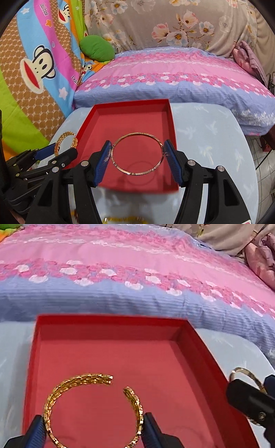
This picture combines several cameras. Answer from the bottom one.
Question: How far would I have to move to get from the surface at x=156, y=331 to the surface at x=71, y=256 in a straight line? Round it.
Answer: That's roughly 32 cm.

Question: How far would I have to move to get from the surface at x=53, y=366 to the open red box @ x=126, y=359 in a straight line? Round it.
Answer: That's roughly 11 cm.

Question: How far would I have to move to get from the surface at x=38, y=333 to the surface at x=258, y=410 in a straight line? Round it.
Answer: That's roughly 28 cm.

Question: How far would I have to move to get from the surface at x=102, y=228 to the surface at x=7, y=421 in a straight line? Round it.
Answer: That's roughly 88 cm.

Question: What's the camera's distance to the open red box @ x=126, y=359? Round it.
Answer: It's 31 cm away.

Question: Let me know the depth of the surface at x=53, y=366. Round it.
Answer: The surface at x=53, y=366 sits about 26 cm away.

